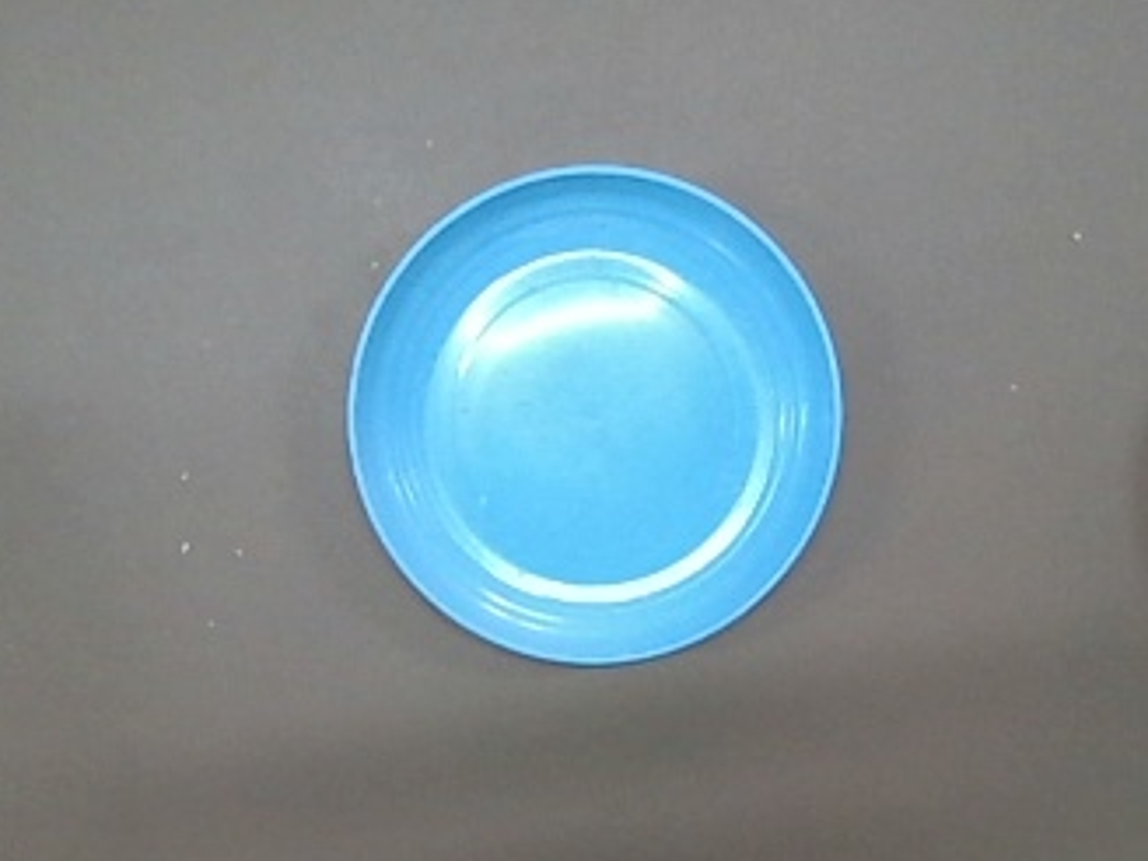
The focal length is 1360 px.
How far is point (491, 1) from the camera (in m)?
0.542
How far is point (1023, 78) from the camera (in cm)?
55.1
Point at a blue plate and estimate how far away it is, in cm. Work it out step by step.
Position in the image: (593, 386)
Edges: (596, 169), (596, 663)
Size in the image = 663 - 169 = 494 px
True size ≈ 19.9 cm
Distance = focal length × true size / size in the image = 1360 × 19.9 / 494 = 54.8 cm
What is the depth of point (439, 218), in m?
0.555
